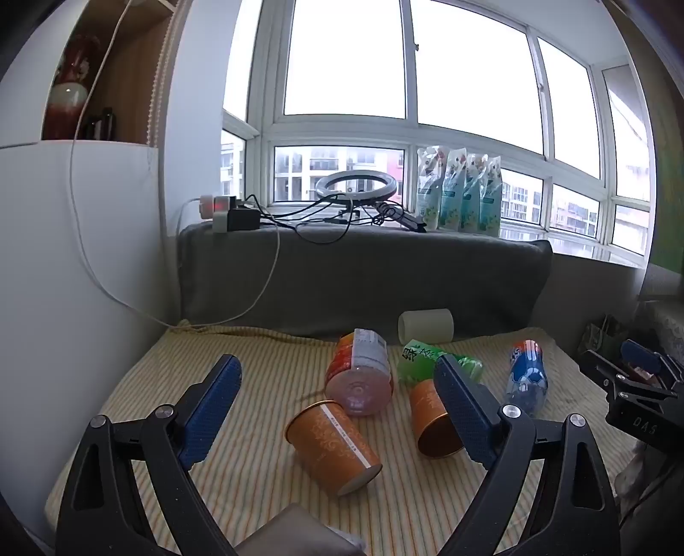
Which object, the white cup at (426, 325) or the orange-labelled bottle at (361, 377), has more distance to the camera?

The white cup

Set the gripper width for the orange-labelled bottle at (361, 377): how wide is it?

3.0 in

